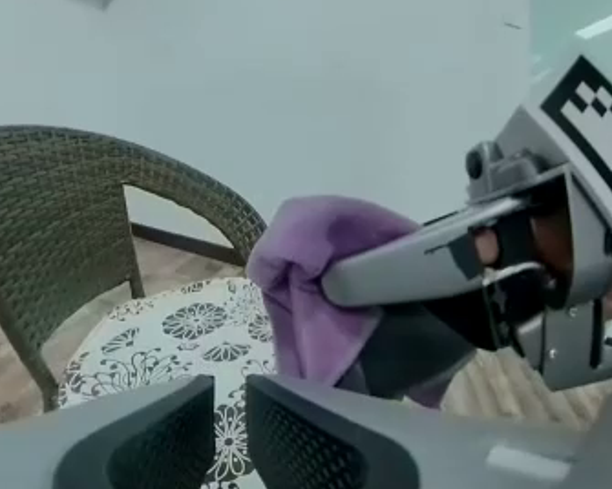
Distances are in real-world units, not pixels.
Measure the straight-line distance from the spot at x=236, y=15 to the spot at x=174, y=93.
544 mm

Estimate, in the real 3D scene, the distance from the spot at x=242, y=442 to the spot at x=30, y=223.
344 mm

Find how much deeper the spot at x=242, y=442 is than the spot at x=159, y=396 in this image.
154 mm

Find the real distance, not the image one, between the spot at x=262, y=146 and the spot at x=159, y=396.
1360 mm

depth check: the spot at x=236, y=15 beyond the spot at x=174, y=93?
no

